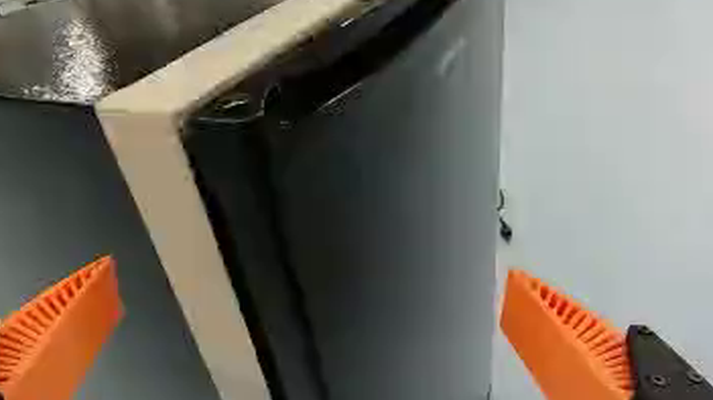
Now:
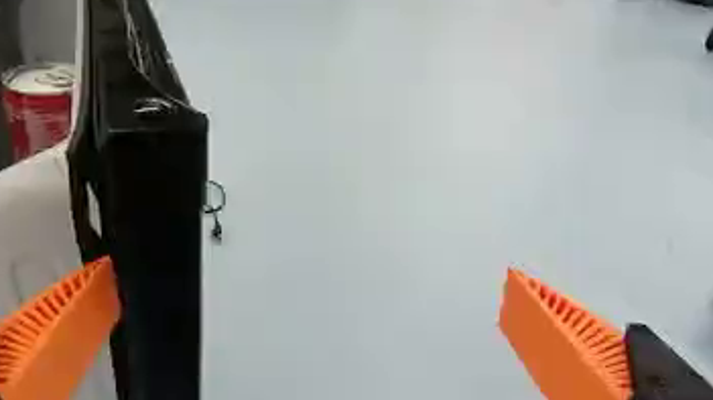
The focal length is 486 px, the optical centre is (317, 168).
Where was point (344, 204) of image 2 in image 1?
[644, 194]
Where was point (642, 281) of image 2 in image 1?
out of view
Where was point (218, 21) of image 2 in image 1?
hidden
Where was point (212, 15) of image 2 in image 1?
hidden
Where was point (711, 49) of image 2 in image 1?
out of view
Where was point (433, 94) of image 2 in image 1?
out of view
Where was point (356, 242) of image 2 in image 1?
[675, 237]
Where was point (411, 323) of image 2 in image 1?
out of view
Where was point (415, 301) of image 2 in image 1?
out of view
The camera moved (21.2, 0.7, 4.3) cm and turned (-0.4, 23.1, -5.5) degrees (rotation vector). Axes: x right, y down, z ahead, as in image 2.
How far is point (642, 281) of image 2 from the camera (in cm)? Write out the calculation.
Same point in image 1: out of view, so can't triangulate
Estimated depth ≈ 141.9 cm
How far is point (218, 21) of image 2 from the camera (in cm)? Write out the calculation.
Same point in image 1: hidden, so can't triangulate
Estimated depth ≈ 303.1 cm
